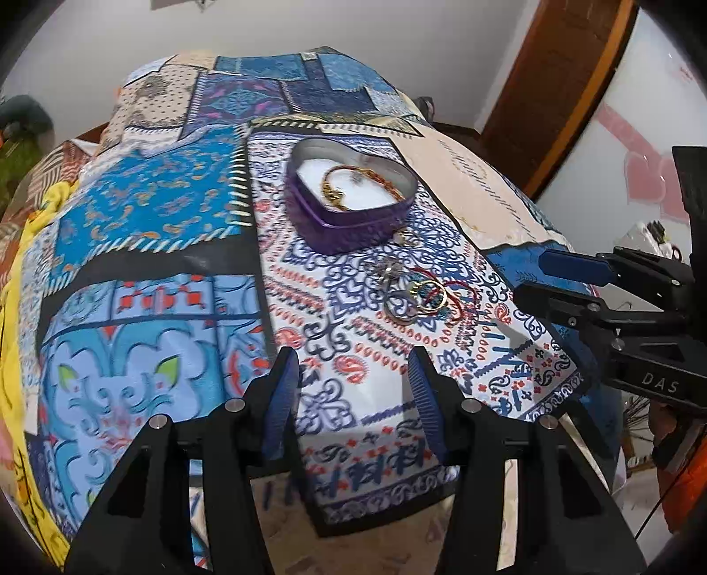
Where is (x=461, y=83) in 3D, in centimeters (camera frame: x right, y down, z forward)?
(76.6, -144.2, 144.1)

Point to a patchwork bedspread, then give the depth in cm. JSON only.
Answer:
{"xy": [146, 212], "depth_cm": 16.5}

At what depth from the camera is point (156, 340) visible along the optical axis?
4.47 inches

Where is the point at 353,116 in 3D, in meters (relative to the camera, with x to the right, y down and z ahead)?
(-0.001, -0.235, 0.329)

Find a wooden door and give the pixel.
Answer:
(556, 84)

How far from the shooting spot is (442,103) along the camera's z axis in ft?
5.21

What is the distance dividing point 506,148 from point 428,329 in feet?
6.72

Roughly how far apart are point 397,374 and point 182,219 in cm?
18.6

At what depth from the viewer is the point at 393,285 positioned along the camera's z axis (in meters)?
0.17

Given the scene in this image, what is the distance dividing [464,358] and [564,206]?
3.890 ft

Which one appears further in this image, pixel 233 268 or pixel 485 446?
pixel 233 268

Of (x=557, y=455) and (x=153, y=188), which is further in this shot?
(x=153, y=188)

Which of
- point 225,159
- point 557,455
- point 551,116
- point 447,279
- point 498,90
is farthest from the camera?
point 498,90

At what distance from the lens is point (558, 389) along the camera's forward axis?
4.57 inches

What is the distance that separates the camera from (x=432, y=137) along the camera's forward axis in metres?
0.36

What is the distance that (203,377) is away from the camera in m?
0.12

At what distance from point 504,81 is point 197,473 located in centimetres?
240.2

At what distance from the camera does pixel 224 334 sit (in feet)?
0.44

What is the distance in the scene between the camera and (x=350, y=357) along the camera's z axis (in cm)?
13.6
